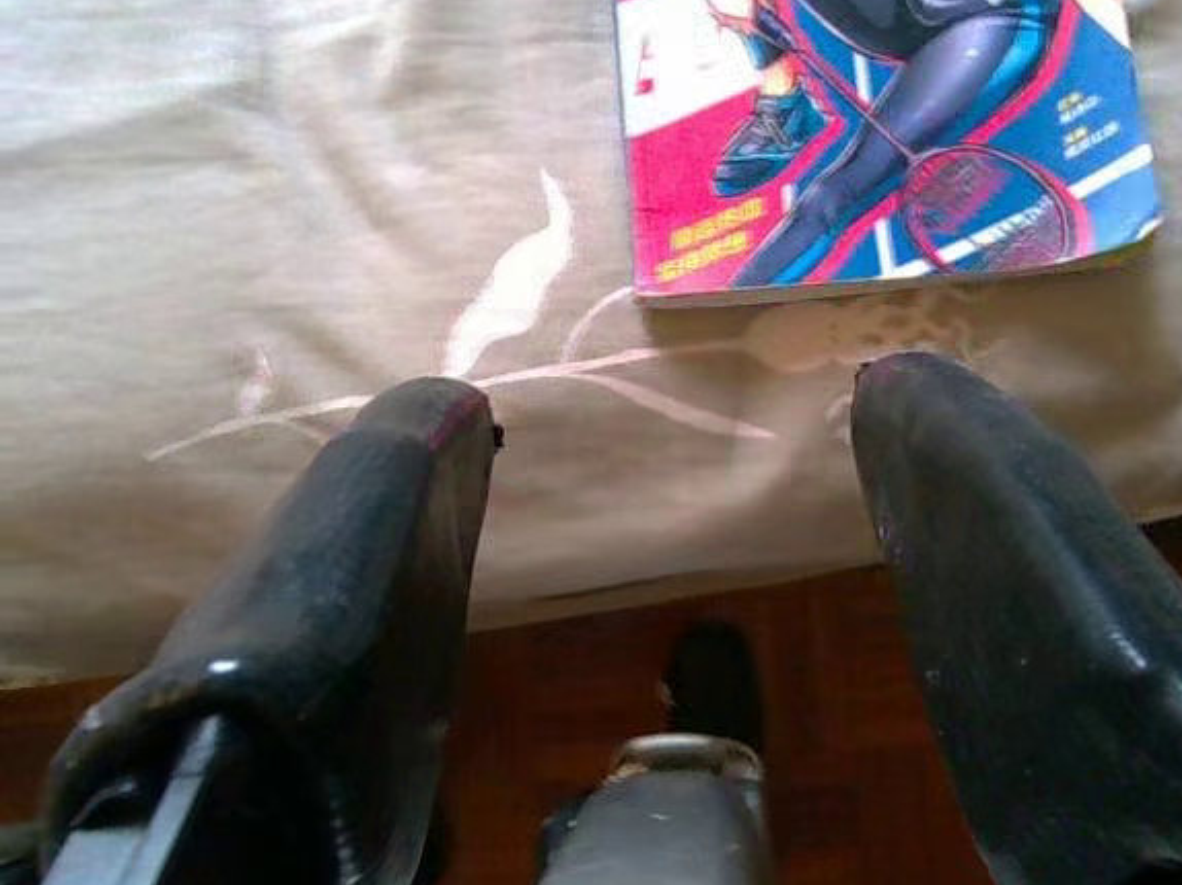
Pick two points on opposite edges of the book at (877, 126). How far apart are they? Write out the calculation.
Physical span ≈ 14.6 cm
Edge pixels: (626, 145), (1137, 108)
Apparent span = √((1137 - 626)² + (145 - 108)²) = 512 px
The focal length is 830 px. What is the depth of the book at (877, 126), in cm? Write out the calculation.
Distance from the camera = focal length × physical span / apparent span = 830 × 14.6 / 512 = 23.7 cm
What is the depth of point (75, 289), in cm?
25.9
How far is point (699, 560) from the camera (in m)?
0.278
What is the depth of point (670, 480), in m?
0.263
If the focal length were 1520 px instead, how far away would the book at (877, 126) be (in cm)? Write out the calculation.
Distance from the camera = focal length × physical span / apparent span = 1520 × 14.6 / 512 = 43.3 cm
